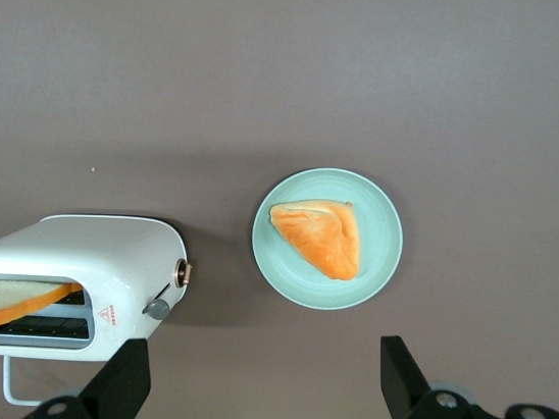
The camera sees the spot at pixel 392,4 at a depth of 47 centimetres.
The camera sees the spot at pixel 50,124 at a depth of 56 centimetres.
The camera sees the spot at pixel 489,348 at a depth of 56 centimetres.
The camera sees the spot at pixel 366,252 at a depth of 54 centimetres.
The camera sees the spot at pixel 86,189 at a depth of 58 centimetres.
